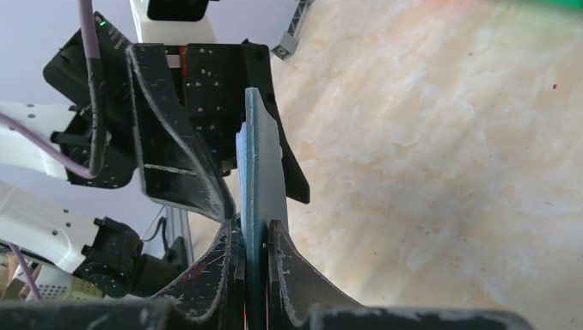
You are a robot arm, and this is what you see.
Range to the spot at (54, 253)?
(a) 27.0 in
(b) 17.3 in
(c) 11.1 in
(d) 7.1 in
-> (b)
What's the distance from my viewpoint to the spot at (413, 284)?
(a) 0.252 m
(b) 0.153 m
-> (a)
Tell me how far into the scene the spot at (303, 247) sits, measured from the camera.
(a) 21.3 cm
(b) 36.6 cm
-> (b)
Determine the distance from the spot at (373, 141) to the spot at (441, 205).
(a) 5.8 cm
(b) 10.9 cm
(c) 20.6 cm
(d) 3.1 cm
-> (b)
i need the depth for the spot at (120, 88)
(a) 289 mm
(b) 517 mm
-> (a)
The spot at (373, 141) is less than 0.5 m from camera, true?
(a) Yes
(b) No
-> (a)
